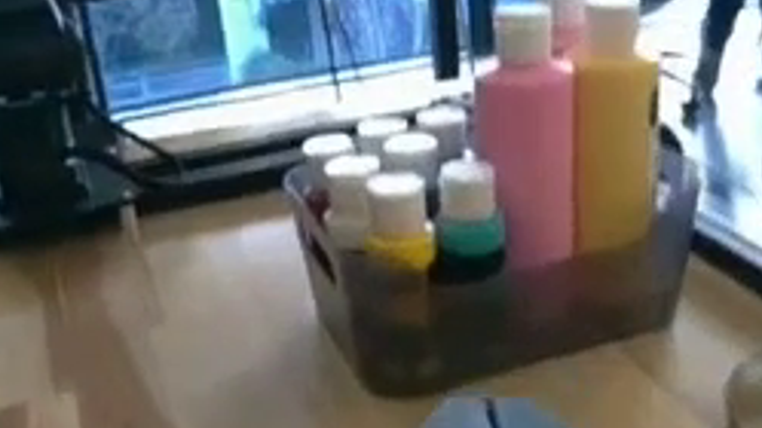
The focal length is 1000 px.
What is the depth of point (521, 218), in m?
0.49
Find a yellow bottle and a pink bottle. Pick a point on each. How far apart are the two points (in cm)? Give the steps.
Yellow bottle: at (616, 77), depth ~ 48.2 cm
Pink bottle: at (527, 84), depth ~ 47.2 cm
Gap in the image plane ~ 4.5 cm
Depth gap = 48.2 - 47.2 = 1.0 cm
Straight-line distance = sqrt(gap in the image plane**2 + depth gap**2) = sqrt(4.5**2 + 1.0**2) = 4.6 cm
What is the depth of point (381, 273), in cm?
46.0
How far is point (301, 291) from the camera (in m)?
0.60
